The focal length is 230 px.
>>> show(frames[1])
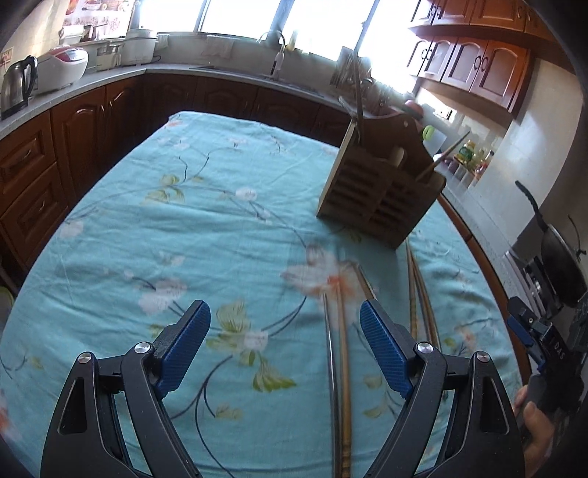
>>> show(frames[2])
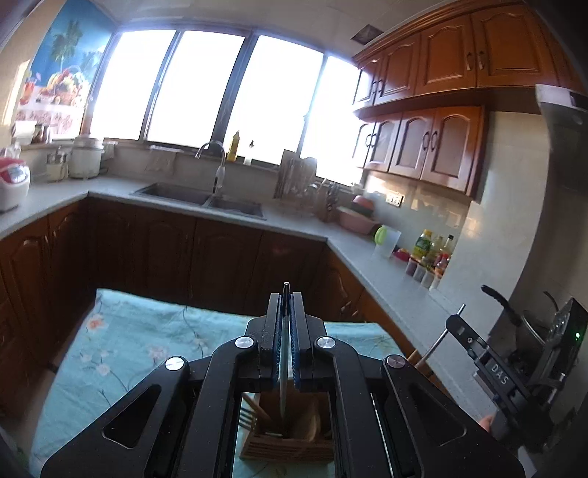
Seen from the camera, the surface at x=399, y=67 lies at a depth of 923 mm.
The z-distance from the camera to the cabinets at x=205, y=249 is 1158 mm.
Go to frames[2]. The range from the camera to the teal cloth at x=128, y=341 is 335 mm.
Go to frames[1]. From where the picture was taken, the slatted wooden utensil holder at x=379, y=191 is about 271 mm away.
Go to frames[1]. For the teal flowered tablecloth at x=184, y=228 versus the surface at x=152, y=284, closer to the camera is the surface at x=152, y=284.
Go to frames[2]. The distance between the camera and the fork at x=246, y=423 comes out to 167 mm.
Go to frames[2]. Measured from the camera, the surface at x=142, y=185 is 1272 mm away.
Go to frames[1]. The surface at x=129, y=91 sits 806 mm from the camera.
